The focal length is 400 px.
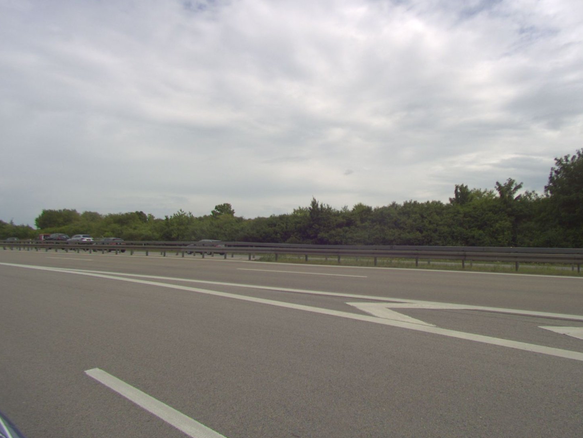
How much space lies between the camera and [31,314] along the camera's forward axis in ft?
25.4

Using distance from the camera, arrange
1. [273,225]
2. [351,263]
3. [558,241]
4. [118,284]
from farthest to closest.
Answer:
[273,225] > [558,241] > [351,263] > [118,284]

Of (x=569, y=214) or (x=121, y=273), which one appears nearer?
(x=121, y=273)

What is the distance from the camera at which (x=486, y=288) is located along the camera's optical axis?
9804mm

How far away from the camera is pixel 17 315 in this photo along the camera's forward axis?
766 cm

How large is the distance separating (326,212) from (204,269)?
1079 inches

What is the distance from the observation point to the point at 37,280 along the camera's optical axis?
44.6 feet

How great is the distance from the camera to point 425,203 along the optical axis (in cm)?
3916

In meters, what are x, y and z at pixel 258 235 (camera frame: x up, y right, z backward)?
(-1.93, -3.82, -48.16)

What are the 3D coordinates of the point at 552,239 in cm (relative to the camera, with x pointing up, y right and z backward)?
(-156, 2037, -2975)

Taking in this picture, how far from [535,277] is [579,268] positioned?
4.65m

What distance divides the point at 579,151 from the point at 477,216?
923cm

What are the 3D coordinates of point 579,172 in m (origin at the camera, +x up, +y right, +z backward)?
(3.47, 22.10, -29.20)

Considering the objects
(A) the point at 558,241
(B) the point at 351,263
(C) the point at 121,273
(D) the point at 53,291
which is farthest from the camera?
(A) the point at 558,241

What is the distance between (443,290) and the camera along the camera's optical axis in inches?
388

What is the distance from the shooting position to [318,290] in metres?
10.3

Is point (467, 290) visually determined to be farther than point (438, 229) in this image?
No

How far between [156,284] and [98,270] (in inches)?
280

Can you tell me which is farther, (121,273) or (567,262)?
(121,273)

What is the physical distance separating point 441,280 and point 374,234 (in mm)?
27336

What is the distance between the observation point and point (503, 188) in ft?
116

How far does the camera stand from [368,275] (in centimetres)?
1403

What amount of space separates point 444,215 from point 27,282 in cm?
3308
